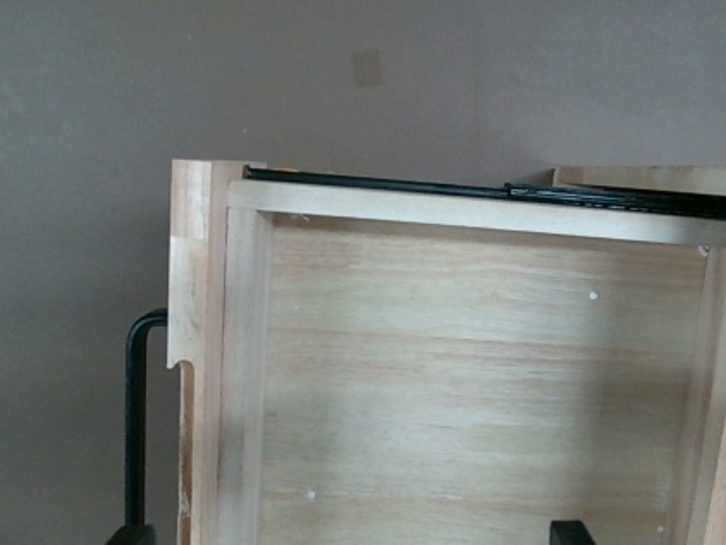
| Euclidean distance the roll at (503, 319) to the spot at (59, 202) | Not in this picture. |
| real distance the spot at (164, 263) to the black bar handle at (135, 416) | 274 millimetres. |
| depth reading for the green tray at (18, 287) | Green tray not found. |
